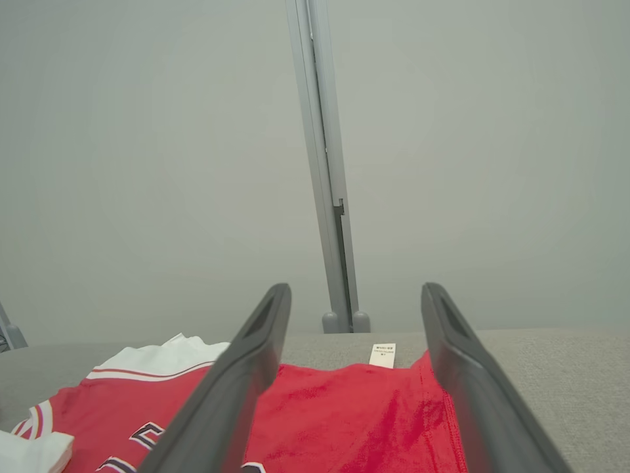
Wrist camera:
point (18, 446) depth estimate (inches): 11.0
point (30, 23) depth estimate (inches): 28.5
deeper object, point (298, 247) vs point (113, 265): point (113, 265)
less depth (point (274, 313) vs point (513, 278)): point (274, 313)
